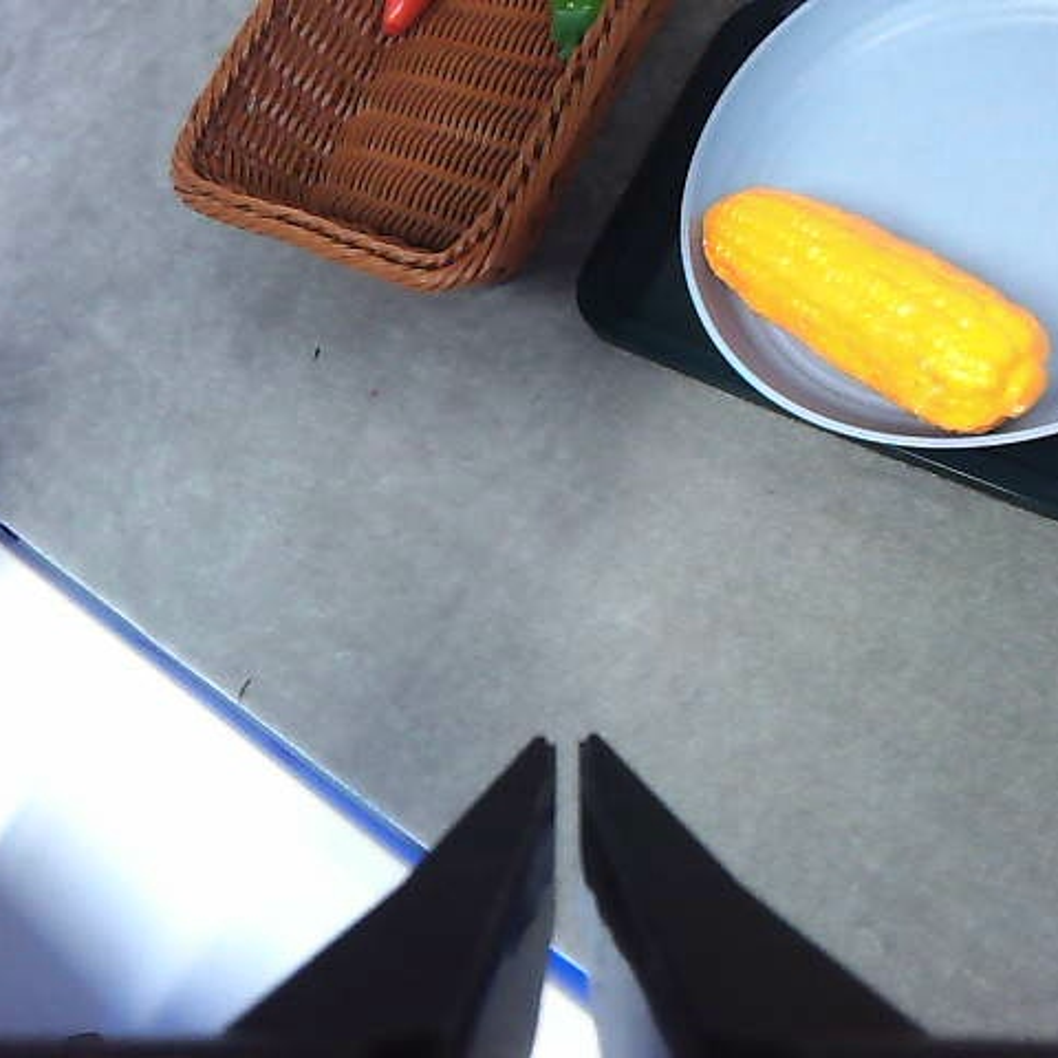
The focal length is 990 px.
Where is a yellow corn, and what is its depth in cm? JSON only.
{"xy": [904, 320], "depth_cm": 30.7}
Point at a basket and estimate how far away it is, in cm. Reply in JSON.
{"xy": [408, 155], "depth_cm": 46.4}
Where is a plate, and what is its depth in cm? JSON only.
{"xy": [1056, 144], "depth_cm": 34.8}
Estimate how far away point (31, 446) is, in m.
0.52
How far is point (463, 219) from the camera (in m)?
0.44
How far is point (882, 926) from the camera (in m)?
0.30
